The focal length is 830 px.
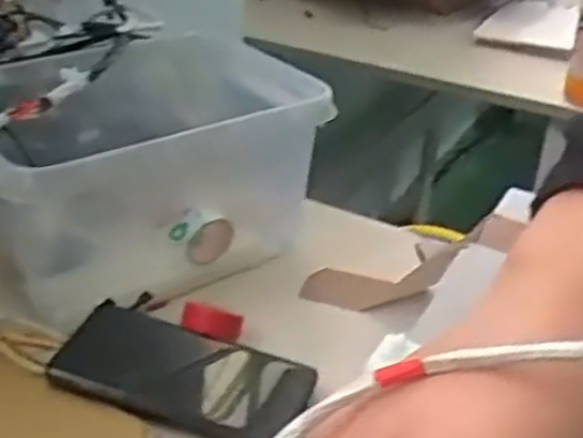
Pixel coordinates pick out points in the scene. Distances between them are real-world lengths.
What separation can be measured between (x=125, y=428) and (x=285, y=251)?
0.781ft

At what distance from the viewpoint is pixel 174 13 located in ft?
4.046

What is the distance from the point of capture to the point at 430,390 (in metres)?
0.265

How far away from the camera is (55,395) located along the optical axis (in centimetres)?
55.3

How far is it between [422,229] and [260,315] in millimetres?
184

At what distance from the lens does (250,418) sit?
539 millimetres

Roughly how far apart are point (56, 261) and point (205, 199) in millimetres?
125

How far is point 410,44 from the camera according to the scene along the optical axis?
4.388 feet

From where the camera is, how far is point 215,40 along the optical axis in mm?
795

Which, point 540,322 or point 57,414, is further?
point 57,414

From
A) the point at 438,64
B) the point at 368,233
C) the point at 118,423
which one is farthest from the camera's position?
the point at 438,64

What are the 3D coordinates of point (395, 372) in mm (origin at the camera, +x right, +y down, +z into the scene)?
(34, 50, 272)

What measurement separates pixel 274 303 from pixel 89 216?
0.160 m

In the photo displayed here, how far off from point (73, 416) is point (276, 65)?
0.353 metres

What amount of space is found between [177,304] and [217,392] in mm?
118

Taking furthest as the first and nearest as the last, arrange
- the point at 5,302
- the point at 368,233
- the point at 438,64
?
1. the point at 438,64
2. the point at 368,233
3. the point at 5,302

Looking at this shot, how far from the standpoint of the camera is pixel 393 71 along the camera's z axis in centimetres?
125.0

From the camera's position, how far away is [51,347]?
58.8cm

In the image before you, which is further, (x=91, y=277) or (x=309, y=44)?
(x=309, y=44)

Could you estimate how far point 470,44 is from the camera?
137.8 centimetres

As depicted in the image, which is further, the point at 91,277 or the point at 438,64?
the point at 438,64

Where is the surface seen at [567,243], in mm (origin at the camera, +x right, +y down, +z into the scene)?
(94, 8, 282)

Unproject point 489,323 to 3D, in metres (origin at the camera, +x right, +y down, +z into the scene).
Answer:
(0.068, 0.036, 0.283)
